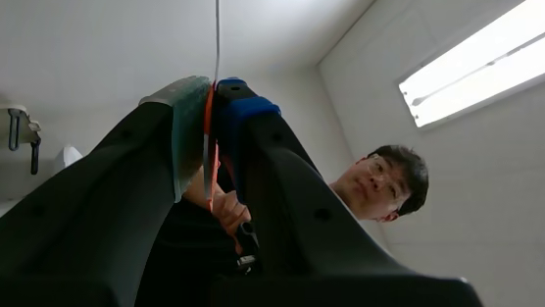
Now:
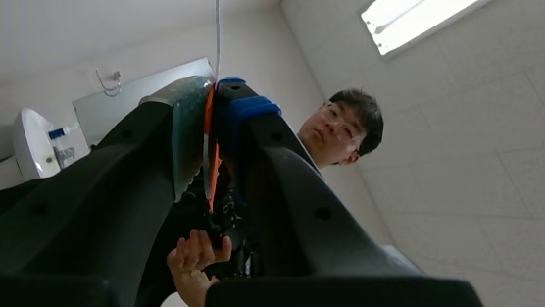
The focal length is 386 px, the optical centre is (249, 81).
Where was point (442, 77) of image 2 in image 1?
[481, 156]
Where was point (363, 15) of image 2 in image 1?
[400, 85]
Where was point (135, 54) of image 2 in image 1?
hidden
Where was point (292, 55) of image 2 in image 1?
[326, 117]
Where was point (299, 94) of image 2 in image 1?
[330, 157]
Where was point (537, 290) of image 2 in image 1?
out of view
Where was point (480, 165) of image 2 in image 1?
[521, 253]
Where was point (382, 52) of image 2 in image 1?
[419, 124]
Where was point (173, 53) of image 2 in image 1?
hidden
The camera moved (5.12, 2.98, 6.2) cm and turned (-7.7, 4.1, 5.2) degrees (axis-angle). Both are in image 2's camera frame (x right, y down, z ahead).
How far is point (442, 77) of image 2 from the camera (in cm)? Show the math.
Same point in image 1: (481, 156)
Lens distortion: small
With the camera's turn undone = (481, 156) rotated by (7.7, -4.1, -5.2) degrees = (445, 83)
Disparity in y = 83 - 77 = 6 px, too small to triangulate
Estimated depth ≈ 172.1 cm
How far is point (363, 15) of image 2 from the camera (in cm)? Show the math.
Same point in image 1: (400, 85)
Lens distortion: small
With the camera's turn undone = (400, 85) rotated by (7.7, -4.1, -5.2) degrees = (368, 21)
Disparity in y = 21 - 15 = 6 px, too small to triangulate
Estimated depth ≈ 202.2 cm
